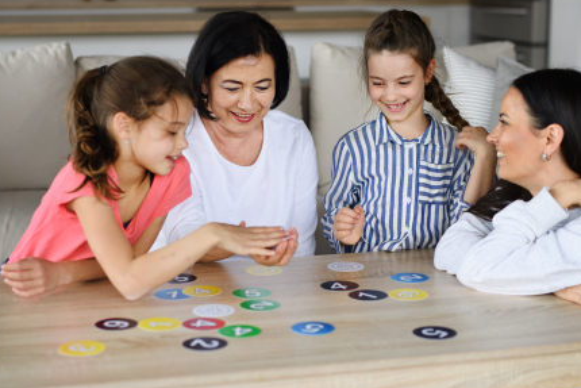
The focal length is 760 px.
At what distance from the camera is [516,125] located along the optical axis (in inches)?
57.6

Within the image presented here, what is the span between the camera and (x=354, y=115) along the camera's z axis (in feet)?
9.53

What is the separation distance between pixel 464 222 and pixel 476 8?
4.36 metres

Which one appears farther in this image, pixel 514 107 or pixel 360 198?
pixel 360 198

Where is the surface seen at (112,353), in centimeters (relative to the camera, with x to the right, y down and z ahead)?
(-24, 22, 104)

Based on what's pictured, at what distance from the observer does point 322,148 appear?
9.56 feet

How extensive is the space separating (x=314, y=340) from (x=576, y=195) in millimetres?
590

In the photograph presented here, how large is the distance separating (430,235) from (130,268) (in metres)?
0.78

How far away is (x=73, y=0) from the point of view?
5416mm

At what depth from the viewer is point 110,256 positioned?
4.16 ft

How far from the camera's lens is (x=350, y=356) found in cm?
103

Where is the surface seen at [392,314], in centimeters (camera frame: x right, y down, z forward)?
(16, 19, 120)

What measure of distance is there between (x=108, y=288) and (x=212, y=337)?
32 centimetres

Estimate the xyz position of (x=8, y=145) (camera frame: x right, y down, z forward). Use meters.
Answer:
(-1.00, -0.17, 2.70)

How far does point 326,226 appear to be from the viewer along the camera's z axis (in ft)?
6.08

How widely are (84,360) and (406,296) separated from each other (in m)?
0.54

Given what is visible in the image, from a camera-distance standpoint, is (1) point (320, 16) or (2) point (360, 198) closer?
(2) point (360, 198)

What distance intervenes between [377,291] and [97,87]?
24.5 inches

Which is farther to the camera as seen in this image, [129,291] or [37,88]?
[37,88]

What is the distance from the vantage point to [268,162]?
6.42 ft

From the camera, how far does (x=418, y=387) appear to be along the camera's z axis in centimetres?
106

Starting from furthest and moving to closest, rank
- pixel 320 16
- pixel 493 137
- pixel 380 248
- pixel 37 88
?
pixel 320 16 → pixel 37 88 → pixel 380 248 → pixel 493 137

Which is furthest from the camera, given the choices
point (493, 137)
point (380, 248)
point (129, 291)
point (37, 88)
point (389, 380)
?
point (37, 88)
